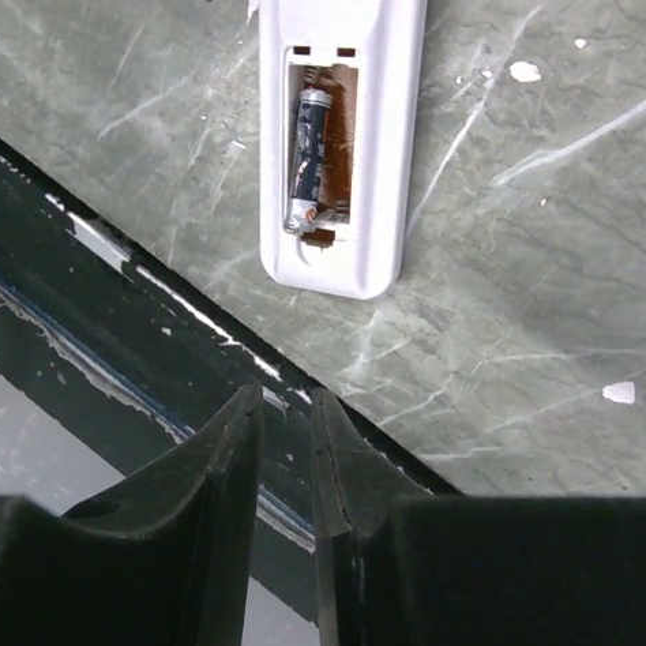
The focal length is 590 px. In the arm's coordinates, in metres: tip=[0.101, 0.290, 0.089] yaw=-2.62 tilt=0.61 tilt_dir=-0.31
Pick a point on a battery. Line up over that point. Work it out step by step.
Battery: pixel (315, 105)
Where the gripper would land: (386, 293)
Offset right in the image ≈ -0.018 m
Offset up in the image ≈ 0.065 m
Image right, in the arm's axes = (cos(yaw), sin(yaw)) = (cos(-2.62), sin(-2.62)) = (-0.867, -0.498)
Image up, in the arm's axes = (-sin(yaw), cos(yaw)) = (0.498, -0.867)
Move = offset right × image right + offset up × image up = -0.018 × (-0.867, -0.498) + 0.065 × (0.498, -0.867) = (0.048, -0.047) m
New position = tip + move = (0.101, 0.290) + (0.048, -0.047) = (0.149, 0.243) m
Distance to move = √(0.048² + (-0.047)²) = 0.067 m
Lined up already (within 0.02 m)? 0.067 ≥ 0.02, so no
